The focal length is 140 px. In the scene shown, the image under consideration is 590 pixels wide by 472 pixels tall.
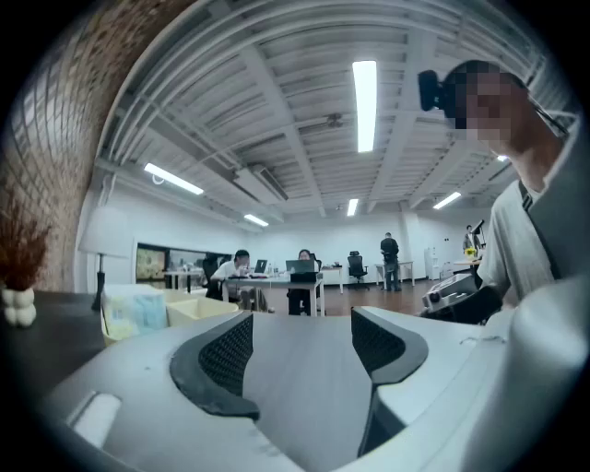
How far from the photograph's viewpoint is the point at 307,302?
1.878 meters

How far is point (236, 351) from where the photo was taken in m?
0.093
